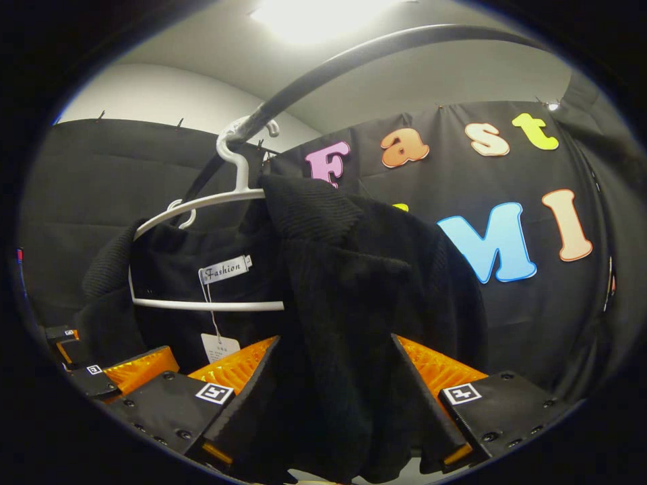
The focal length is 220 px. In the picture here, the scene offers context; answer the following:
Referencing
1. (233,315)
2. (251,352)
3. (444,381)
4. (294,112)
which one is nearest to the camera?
(444,381)

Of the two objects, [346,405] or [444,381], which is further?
[346,405]

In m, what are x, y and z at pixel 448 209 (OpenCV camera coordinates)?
(0.465, -0.143, 0.704)

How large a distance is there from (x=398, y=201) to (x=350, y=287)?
0.81 meters

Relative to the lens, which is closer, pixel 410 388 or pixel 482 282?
pixel 410 388

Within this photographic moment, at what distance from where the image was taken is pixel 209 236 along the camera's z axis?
19.9cm

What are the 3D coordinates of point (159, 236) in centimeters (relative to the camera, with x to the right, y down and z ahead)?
(-16.7, -0.8, 17.3)

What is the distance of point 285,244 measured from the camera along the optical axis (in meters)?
0.12

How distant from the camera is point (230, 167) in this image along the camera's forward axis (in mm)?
1140

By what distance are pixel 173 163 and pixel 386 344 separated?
4.058 ft

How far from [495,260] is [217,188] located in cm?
134.3

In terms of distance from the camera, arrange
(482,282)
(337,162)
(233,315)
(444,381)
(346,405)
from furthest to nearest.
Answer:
(337,162) > (482,282) > (233,315) > (346,405) > (444,381)

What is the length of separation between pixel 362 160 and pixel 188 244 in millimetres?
958

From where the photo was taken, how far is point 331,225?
0.408ft

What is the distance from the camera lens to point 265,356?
11.1 centimetres

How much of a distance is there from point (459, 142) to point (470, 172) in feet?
0.61

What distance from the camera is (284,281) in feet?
0.49

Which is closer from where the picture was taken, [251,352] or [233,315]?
[251,352]

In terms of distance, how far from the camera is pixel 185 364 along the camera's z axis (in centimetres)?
15.4

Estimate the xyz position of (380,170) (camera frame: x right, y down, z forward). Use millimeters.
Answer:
(254, -372, 908)

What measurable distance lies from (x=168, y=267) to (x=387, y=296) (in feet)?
0.65

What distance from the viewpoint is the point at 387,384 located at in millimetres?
108

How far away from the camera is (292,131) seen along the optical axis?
7.384 feet
